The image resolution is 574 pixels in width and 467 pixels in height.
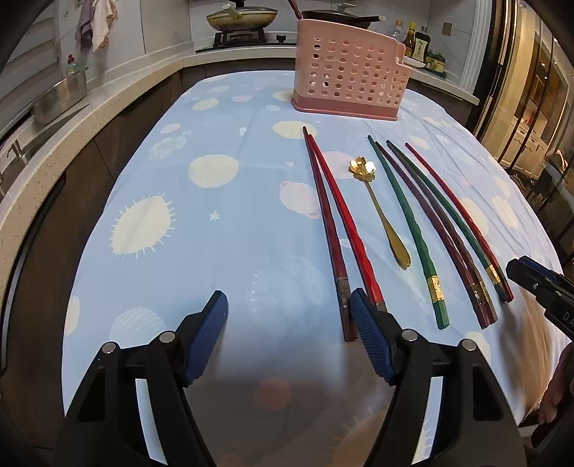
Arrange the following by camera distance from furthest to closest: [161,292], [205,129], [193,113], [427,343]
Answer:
1. [193,113]
2. [205,129]
3. [161,292]
4. [427,343]

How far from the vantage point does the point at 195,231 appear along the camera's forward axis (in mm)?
156

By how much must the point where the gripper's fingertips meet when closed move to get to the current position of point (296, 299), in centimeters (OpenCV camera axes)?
(0.6, 0.5, 0.0)

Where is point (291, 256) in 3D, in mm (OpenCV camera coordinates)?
(3, 16, 148)

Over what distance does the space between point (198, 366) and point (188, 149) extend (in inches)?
8.87

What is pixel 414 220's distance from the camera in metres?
0.171

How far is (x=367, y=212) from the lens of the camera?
6.93 inches

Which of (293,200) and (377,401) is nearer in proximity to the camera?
(377,401)

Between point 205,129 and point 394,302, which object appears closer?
point 394,302

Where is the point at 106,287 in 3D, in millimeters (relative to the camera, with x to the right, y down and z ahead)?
(-136, 41, 122)

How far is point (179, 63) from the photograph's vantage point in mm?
509

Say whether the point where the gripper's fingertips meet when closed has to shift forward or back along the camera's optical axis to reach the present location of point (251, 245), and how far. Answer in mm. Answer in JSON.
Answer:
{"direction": "forward", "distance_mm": 21}

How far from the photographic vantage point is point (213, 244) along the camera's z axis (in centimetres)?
15.0

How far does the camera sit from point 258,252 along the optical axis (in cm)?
14.9

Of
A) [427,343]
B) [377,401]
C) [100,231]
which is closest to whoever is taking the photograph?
[427,343]

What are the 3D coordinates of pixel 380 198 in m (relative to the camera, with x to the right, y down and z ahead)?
(0.085, -0.032, 0.188)

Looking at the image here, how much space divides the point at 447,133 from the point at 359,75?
232 mm

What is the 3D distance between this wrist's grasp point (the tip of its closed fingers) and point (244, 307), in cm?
2.8

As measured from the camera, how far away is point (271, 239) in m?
0.155

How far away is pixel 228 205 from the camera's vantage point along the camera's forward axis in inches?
6.80

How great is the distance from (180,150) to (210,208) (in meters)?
0.109

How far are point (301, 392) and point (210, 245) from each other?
11.2 centimetres

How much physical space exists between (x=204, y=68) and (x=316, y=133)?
64.8cm

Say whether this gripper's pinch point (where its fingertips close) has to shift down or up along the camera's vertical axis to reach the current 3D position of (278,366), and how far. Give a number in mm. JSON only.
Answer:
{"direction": "down", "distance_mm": 38}

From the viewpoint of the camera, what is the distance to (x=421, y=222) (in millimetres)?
173

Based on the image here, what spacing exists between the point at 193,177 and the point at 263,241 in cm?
10.0

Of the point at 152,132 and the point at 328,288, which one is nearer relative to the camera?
the point at 328,288
